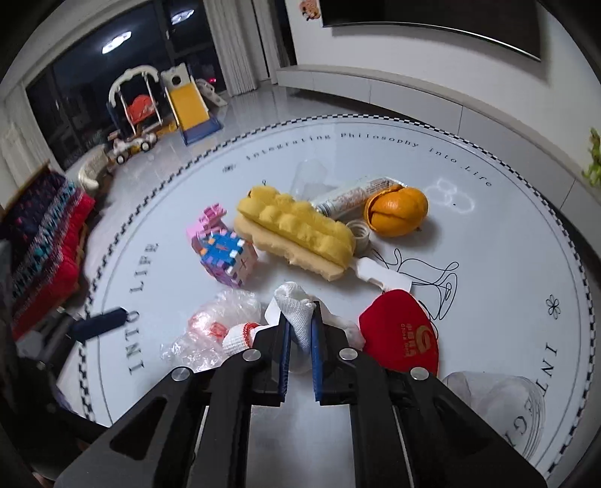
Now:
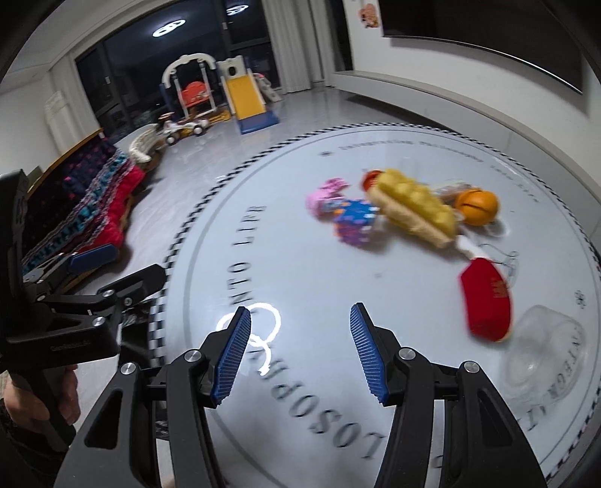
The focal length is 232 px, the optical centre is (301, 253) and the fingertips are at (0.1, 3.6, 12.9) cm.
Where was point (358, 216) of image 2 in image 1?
[220, 256]
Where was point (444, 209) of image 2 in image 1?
[330, 230]
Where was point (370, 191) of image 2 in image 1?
[236, 221]
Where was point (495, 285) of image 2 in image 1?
[409, 336]
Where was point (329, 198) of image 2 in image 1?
[203, 232]
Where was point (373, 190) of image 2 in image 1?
[237, 220]
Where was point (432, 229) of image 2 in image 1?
[314, 260]
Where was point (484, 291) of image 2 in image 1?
[391, 345]
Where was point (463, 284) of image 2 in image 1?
[362, 331]
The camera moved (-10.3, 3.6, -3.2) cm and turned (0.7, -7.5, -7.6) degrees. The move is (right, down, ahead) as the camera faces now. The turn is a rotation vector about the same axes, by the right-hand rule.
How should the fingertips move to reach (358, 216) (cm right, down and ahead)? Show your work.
In image 1: (220, 256)
Lens distortion: small
Corrected for the turn = (220, 256) rotated by (-0.7, 7.5, 7.6) degrees = (253, 250)
Parallax in x = 253 - 358 = -105 px
Pixels from centre = 253 - 301 = -48 px
Depth = (focal length * move right - pixels from centre * move ahead) / parallax = (232 * (-10.3) - (-48) * (-3.2)) / (-105) = (-2389.6 - 153.6) / (-105) = -2543.2 / (-105) = 24.2 cm
Right of the camera: about 6.1 cm
Down from the camera: about -4.0 cm
Offset = (right, down, depth) - fingertips = (6.1, -4.0, 24.2) - (0.1, 3.6, 12.9) = (6.0, -7.6, 11.3) cm
Between the fingers? no
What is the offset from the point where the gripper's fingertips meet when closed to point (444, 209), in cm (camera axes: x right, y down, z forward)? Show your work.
In image 1: (330, 230)
Lens distortion: too large to triangulate
Estimated depth: about 20.7 cm
Right of the camera: about 15.1 cm
Down from the camera: about -4.7 cm
Offset = (right, down, depth) - fingertips = (15.1, -4.7, 20.7) - (0.1, 3.6, 12.9) = (15.0, -8.3, 7.8) cm
Between the fingers? no
